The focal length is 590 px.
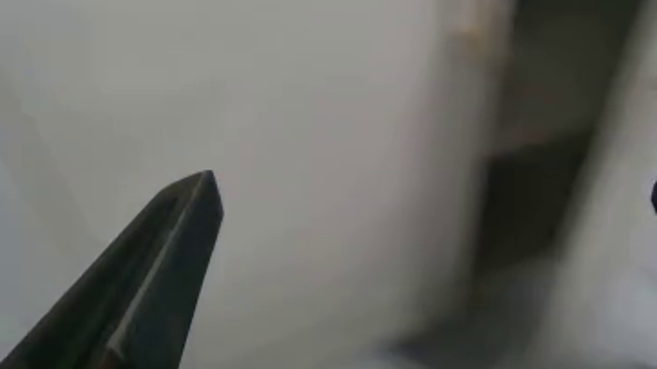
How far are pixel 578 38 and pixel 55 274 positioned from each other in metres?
0.516

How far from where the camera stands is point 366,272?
693 millimetres

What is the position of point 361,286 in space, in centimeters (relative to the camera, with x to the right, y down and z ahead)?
(4.1, 12.4, 71.0)

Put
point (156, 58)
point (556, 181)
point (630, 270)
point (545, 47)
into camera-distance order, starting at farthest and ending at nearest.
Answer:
point (630, 270), point (556, 181), point (545, 47), point (156, 58)

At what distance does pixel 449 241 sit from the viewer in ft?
2.370

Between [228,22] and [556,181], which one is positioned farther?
[556,181]

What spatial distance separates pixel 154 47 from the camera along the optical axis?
0.406 metres

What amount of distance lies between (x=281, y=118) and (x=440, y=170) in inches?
8.07

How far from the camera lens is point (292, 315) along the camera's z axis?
2.284 ft

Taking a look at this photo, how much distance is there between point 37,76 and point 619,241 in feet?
2.892

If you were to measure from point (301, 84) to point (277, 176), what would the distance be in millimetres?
95

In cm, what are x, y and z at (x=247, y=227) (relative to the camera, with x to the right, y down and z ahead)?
(-7.4, 4.0, 56.2)

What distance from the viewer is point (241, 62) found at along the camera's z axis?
1.436 feet

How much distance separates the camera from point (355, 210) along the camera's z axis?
1.984 ft

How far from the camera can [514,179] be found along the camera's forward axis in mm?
684

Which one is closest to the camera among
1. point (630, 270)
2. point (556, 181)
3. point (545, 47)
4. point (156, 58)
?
point (156, 58)

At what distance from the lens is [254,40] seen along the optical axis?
43.1cm

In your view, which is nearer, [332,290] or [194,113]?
[194,113]

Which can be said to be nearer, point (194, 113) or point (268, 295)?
point (194, 113)

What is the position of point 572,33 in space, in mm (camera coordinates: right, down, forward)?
(235, -145, 549)

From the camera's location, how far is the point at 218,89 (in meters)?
0.447

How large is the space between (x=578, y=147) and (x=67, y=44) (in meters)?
0.548

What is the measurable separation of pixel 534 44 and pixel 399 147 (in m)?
0.160
